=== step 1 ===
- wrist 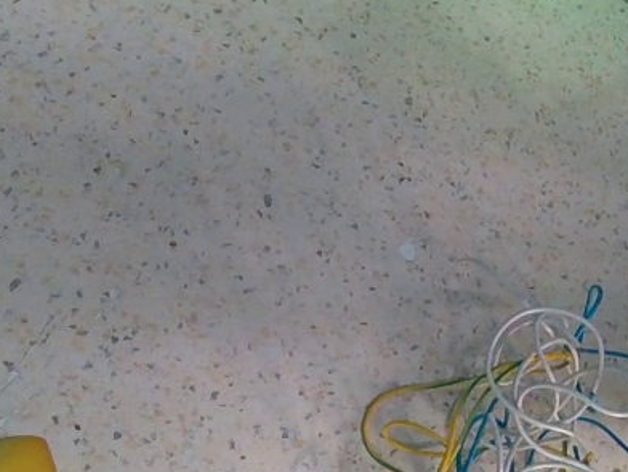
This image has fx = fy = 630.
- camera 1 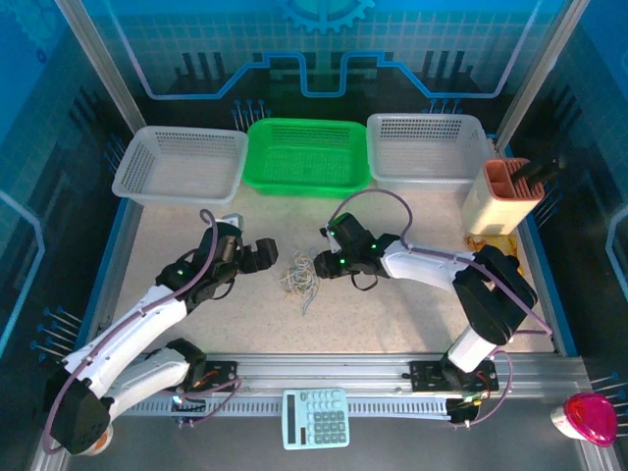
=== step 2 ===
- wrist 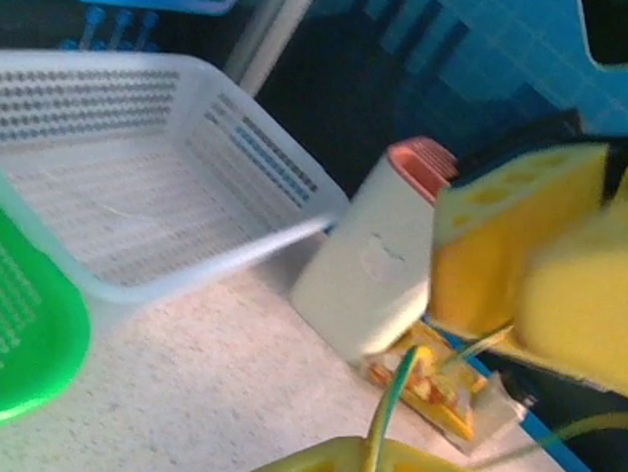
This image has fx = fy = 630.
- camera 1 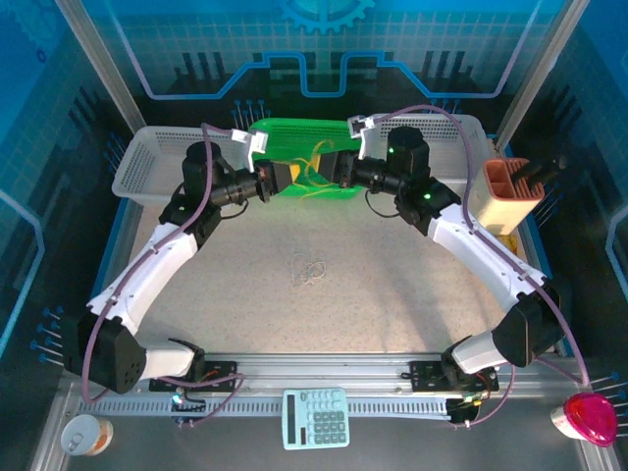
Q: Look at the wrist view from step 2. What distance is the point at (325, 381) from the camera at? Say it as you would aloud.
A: Sixty-two centimetres
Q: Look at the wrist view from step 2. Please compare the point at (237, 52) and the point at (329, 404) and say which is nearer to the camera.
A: The point at (329, 404)
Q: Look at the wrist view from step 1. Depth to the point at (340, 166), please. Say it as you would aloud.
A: Twenty-seven centimetres
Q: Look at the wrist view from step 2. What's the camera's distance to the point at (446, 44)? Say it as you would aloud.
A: Seventy-four centimetres
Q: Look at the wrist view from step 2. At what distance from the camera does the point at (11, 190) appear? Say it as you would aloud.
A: Forty-three centimetres
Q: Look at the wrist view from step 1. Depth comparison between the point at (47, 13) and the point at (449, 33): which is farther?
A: The point at (449, 33)
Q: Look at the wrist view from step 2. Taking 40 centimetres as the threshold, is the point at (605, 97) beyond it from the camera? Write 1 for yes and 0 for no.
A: 1
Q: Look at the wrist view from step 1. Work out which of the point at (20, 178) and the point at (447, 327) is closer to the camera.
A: The point at (20, 178)
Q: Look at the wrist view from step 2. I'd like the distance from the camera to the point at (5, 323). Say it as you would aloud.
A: Forty-three centimetres
